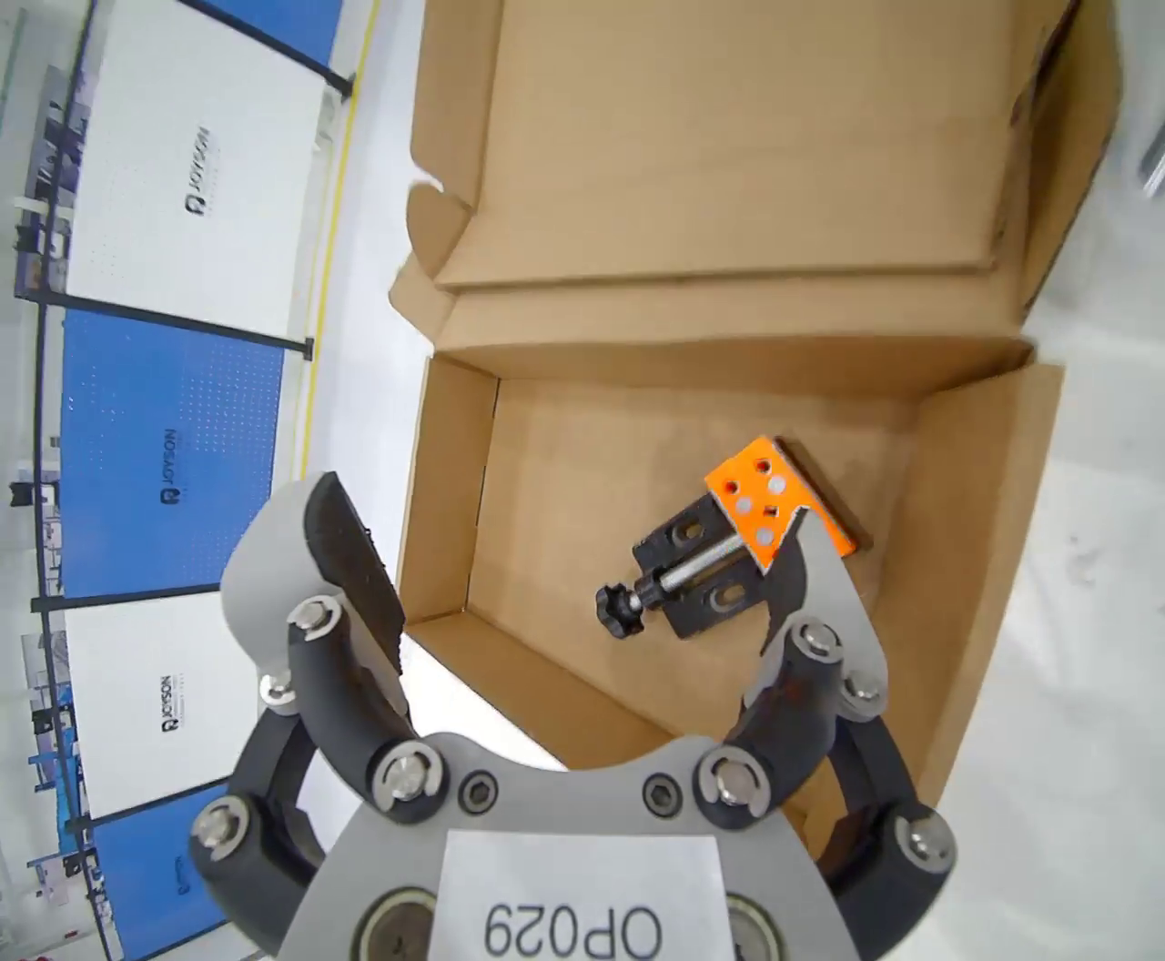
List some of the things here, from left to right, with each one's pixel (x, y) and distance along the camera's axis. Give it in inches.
- blue partition panel: [158, 900]; 99.3 in
- white partition panel: [166, 697]; 94.7 in
- blue partition panel: [167, 442]; 86.0 in
- white partition panel: [200, 137]; 74.2 in
- open cardboard box: [566, 415]; 12.3 in
- open cardboard box: [597, 139]; 9.6 in

